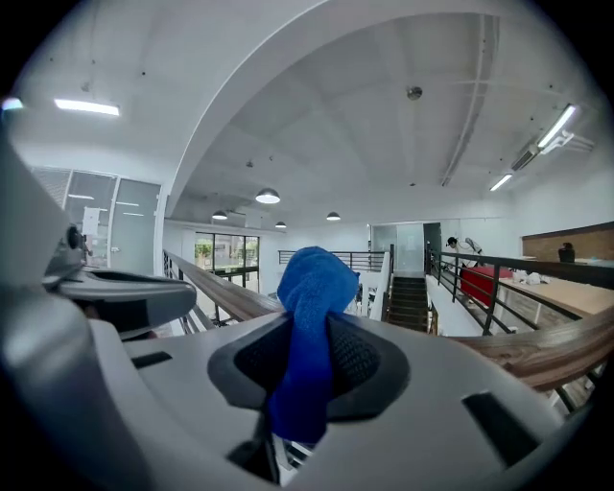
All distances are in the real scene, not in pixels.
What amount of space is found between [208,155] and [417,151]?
209.79 inches

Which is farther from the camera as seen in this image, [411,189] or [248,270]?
[248,270]

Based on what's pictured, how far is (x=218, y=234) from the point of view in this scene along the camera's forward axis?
6.238 m

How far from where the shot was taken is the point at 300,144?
10.143 feet

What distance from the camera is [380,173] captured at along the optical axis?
4243 millimetres

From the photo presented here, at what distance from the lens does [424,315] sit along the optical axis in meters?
3.317

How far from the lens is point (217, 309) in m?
5.624

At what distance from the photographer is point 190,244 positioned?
509.2cm

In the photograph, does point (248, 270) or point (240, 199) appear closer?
point (240, 199)

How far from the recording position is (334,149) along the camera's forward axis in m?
3.282

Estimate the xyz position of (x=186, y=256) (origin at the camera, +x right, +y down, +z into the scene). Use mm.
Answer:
(-5119, 683, 4944)

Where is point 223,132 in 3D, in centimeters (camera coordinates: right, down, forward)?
(-179.9, -223.6, 233.1)

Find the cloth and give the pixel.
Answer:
(316, 289)

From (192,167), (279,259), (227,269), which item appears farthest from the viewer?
(279,259)

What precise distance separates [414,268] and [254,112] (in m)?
8.067

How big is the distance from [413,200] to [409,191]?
1.360ft

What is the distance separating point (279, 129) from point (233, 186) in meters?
2.899

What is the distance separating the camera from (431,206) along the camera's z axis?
14.353ft

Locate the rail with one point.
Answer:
[219,296]
